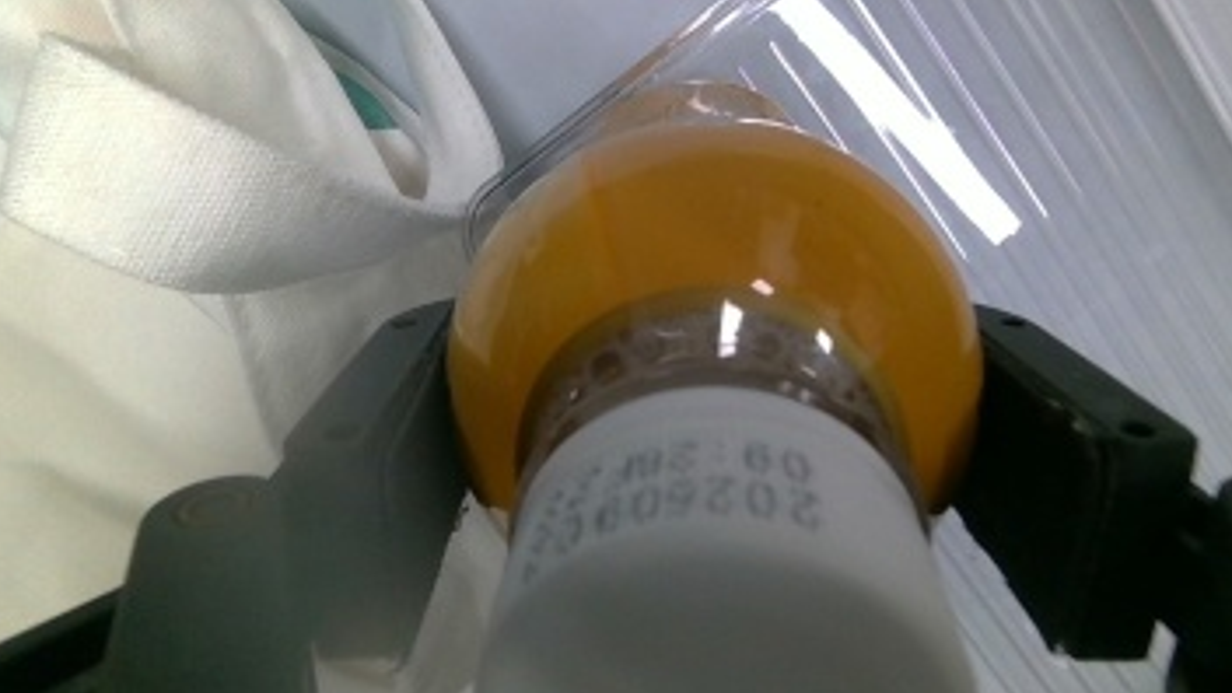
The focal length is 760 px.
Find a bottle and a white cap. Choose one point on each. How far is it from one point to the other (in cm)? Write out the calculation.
Bottle: at (715, 344), depth ≈ 7.2 cm
White cap: at (726, 593), depth ≈ 5.3 cm
Gap across the image ≈ 1.6 cm
Depth gap = 7.2 − 5.3 = 1.9 cm
Total distance = √(gap across the image² + depth gap²) = √(1.6² + 1.9²) = 2.5 cm
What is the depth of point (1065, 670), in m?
0.242
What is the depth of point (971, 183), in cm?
20.1
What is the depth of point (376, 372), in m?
0.087
